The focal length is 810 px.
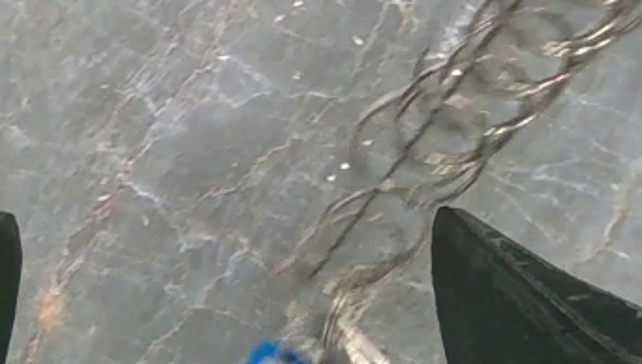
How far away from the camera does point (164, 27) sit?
35.8cm

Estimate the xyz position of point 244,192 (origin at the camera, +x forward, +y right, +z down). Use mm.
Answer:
(336, -32, 4)

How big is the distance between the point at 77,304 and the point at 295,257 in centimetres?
9.2

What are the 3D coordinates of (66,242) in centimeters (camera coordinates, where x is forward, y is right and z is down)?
(33.6, -10.8, 2.6)

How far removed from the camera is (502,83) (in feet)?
1.114

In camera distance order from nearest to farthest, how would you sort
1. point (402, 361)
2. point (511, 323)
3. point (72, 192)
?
point (511, 323), point (402, 361), point (72, 192)

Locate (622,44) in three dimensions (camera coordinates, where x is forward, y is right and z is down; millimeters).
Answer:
(341, 121, -57)

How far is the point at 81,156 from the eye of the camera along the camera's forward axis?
34.5 centimetres

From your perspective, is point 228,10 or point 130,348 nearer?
point 130,348

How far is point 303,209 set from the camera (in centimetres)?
33.2

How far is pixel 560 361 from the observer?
0.313ft

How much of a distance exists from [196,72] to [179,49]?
1.4 cm

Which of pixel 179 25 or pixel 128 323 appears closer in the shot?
pixel 128 323

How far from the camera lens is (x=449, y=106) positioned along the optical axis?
0.339 m

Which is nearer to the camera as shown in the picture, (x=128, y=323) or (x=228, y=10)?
(x=128, y=323)

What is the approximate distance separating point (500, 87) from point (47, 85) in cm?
19.7

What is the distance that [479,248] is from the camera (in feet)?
0.413

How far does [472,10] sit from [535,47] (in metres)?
0.031

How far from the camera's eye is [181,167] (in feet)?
1.116

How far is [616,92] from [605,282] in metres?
0.076

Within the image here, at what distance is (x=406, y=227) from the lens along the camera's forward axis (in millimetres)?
328

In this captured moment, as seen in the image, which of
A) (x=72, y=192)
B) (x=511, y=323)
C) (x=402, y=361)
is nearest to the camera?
(x=511, y=323)

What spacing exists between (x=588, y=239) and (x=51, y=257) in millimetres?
214
